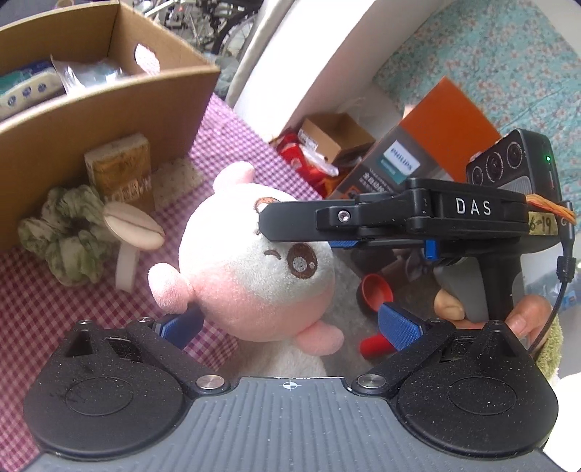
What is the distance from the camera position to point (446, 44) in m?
0.865

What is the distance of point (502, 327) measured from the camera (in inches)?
2.95

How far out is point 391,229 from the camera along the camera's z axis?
9.9cm

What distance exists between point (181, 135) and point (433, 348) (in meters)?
0.272

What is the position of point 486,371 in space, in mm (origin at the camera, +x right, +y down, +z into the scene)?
(55, 37, 55)

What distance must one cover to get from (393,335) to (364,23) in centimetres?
96.5

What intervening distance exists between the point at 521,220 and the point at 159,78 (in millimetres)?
240

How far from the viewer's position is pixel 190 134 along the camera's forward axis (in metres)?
0.256

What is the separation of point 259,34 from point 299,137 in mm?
469

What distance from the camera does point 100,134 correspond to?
154mm

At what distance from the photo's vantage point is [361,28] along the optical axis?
0.699 m

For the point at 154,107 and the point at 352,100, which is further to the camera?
the point at 352,100

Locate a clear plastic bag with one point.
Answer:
(91, 74)

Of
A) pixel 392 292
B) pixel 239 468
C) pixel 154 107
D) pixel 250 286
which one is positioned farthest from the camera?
pixel 392 292

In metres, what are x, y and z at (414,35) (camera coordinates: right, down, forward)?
(0.592, -0.977, 0.933)

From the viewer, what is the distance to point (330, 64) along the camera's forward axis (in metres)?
0.805

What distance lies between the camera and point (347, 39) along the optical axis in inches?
28.32

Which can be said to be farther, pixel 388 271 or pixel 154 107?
pixel 388 271
